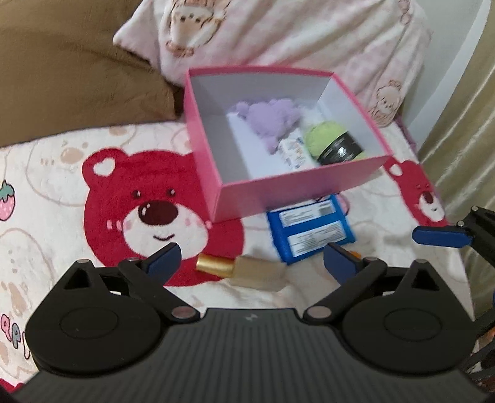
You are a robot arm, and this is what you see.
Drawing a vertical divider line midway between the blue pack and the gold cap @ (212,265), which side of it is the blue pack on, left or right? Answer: right
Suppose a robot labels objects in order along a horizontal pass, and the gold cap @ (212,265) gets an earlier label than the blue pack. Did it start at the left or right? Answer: left
